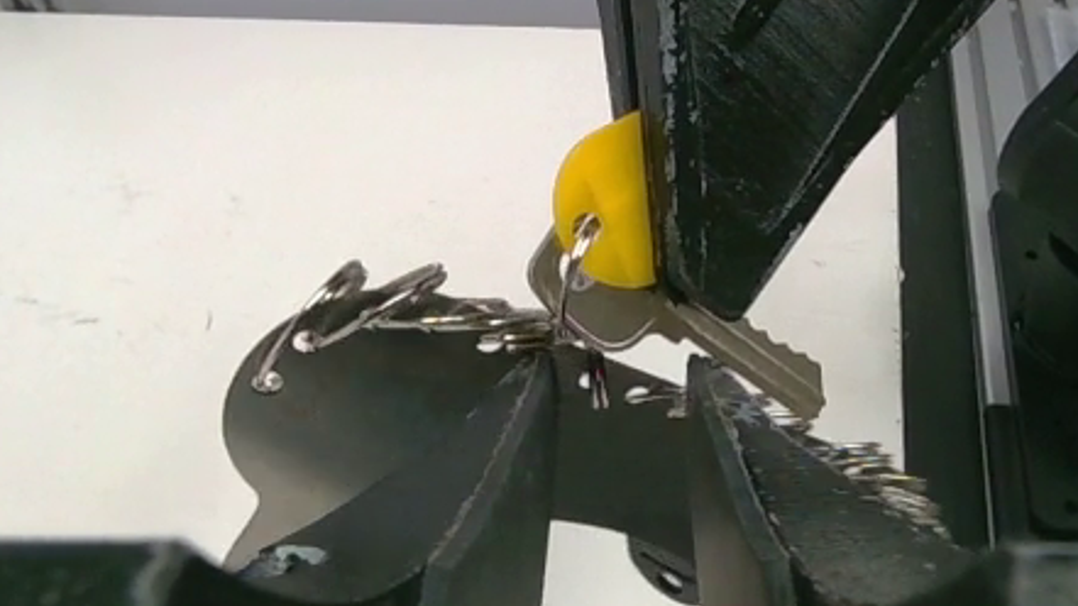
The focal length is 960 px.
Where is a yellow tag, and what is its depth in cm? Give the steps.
Pixel: (600, 184)
Edge pixels: (594, 134), (608, 285)
Size in the image = sqrt((608 - 594)**2 + (285 - 134)**2) = 152 px
True size ~ 2.0 cm
Depth = focal length * true size / size in the image = 960 * 2.0 / 152 = 12.6 cm
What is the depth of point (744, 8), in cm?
12.0
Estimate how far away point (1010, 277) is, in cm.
45.7
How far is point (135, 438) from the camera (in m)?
0.439
